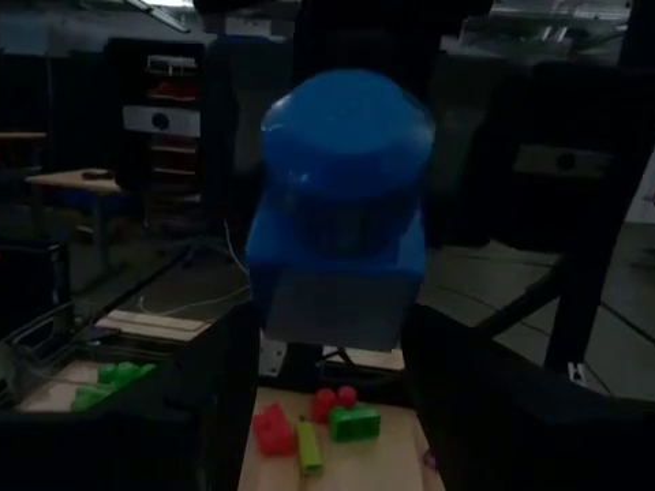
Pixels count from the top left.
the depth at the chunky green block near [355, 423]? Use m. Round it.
roughly 0.57 meters
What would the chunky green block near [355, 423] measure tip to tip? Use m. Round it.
roughly 0.07 meters
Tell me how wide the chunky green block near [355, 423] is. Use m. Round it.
roughly 0.04 meters
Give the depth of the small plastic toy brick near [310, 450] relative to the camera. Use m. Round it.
roughly 0.53 meters
